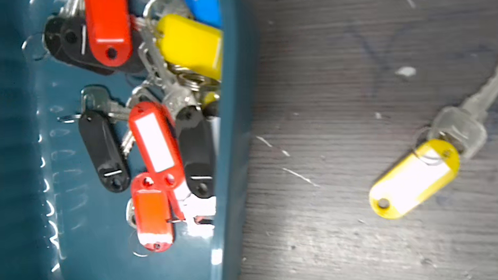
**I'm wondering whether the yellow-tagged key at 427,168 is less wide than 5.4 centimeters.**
Yep.

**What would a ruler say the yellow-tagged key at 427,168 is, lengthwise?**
5.0 centimeters.

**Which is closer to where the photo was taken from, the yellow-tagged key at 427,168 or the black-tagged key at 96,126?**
The yellow-tagged key.

